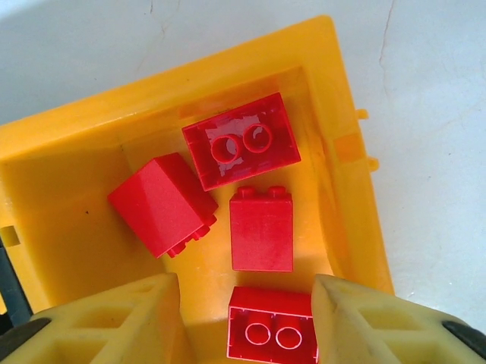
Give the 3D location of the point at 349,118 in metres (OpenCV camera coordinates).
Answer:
(0.029, -0.017, 0.079)

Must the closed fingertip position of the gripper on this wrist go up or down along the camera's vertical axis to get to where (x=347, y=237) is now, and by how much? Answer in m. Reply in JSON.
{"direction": "up", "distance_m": 0.018}

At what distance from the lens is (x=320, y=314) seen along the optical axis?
0.08m

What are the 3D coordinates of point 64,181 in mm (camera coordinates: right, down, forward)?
(-71, 0, 119)

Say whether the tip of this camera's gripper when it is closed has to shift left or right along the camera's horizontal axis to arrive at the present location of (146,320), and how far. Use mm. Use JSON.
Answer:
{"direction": "left", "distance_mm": 22}

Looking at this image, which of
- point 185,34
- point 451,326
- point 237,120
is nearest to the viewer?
point 451,326

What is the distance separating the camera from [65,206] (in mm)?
116

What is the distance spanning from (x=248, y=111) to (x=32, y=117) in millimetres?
80

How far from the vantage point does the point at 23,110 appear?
0.580 ft

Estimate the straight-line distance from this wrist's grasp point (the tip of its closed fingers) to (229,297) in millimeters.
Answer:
89

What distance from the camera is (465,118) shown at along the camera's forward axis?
144 mm

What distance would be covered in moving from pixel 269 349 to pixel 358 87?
141mm

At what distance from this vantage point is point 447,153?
14.7cm

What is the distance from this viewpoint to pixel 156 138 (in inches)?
6.36

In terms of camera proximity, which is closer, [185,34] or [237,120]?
[237,120]

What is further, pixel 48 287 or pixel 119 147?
pixel 119 147

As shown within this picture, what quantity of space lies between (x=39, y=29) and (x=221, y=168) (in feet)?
0.44

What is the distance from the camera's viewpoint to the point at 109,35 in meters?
0.16

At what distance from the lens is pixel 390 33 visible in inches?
5.57

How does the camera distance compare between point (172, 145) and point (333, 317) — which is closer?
point (333, 317)

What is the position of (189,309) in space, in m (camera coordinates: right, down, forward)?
(-0.031, 0.077, 0.179)

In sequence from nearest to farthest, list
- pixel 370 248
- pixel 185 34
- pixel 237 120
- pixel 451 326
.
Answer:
pixel 451 326 < pixel 370 248 < pixel 237 120 < pixel 185 34

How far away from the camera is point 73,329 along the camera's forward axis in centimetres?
6.0

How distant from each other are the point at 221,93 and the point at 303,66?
25 millimetres

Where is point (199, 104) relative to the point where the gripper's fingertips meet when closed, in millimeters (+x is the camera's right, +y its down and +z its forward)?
(-15, -59, 3)

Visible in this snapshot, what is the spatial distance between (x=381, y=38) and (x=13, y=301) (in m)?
0.19
